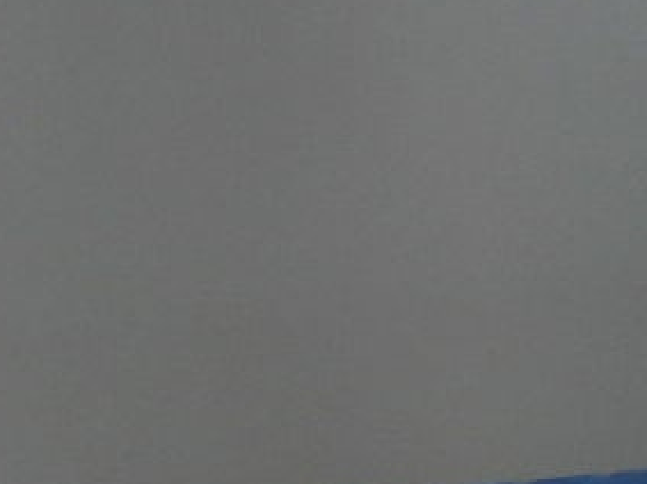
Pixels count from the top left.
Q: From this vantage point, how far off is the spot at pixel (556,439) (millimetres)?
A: 409 mm.
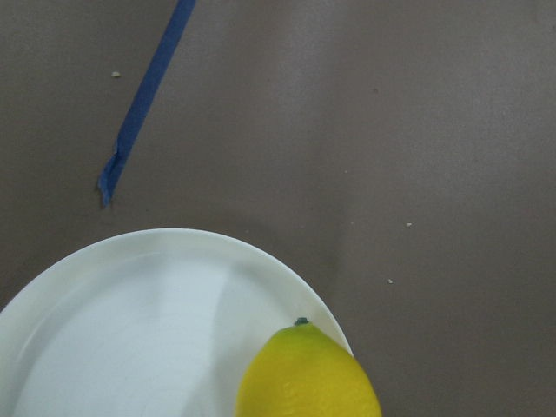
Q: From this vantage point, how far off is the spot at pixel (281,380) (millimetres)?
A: 148 mm.
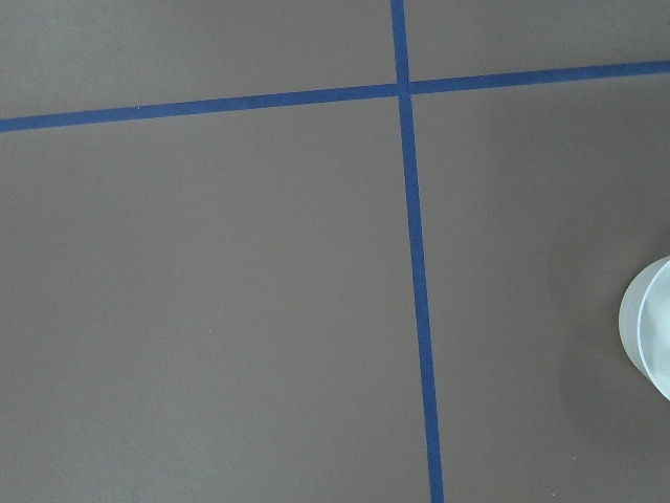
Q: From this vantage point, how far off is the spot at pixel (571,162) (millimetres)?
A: 373 mm.
